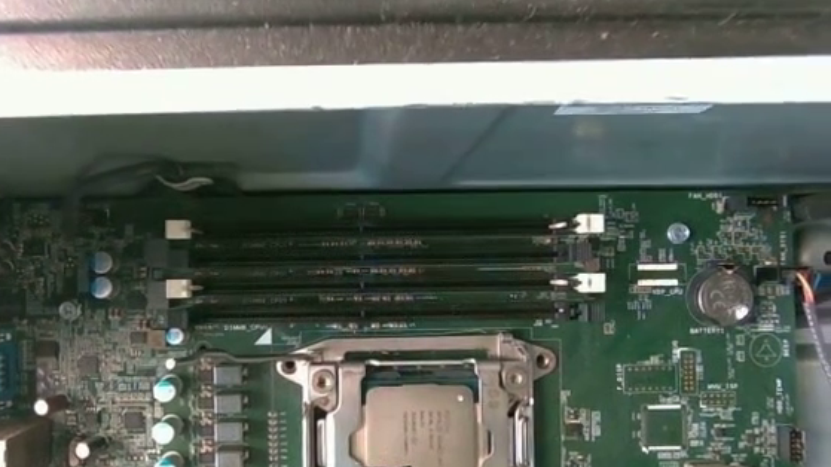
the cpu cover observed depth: 21.1 cm
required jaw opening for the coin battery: 2.3 cm
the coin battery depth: 21.4 cm
